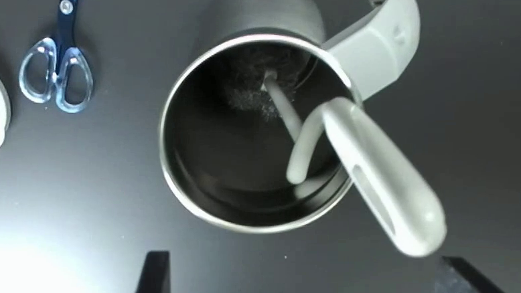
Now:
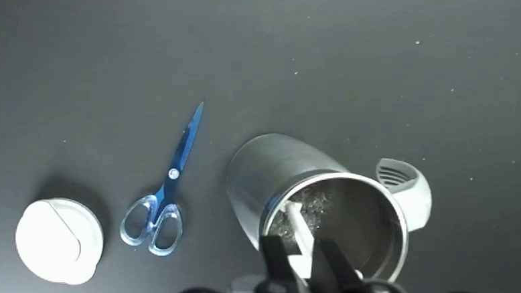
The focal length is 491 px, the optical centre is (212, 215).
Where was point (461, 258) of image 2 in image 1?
[453, 91]
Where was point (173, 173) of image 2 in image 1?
[66, 6]
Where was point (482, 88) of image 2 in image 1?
out of view
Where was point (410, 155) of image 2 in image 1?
out of view
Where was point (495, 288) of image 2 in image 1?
[501, 128]
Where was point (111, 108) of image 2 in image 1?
out of view
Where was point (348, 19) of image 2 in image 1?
out of view
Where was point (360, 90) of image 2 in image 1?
out of view
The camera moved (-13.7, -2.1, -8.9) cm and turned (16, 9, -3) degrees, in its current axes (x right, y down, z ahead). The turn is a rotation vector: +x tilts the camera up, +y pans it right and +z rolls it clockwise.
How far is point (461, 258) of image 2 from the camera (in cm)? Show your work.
Match in image 1: (453, 91)
Lens distortion: small
Without the rotation = (453, 91) rotated by (-16, -9, 3) degrees = (360, 244)
Shift in x = 360 - 461 = -101 px
Pixels from centre = 360 - 212 = 148 px
Depth = (focal length · move right - pixels from centre · move ahead) / shift = (491 · (-13.7) - 148 · (-8.9)) / (-101) = (-6726.7 - (-1317.2)) / (-101) = -5409.5 / (-101) = 53.6 cm
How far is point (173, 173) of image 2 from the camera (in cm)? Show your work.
Match in image 1: (66, 6)
Lens distortion: small
Without the rotation = (66, 6) rotated by (-16, -9, 3) degrees = (0, 138)
Shift in x = 0 - 173 = -173 px
Pixels from centre = 0 - 212 = -212 px
Depth = (focal length · move right - pixels from centre · move ahead) / shift = (491 · (-13.7) - (-212) · (-8.9)) / (-173) = (-6726.7 - 1886.8) / (-173) = -8613.5 / (-173) = 49.8 cm
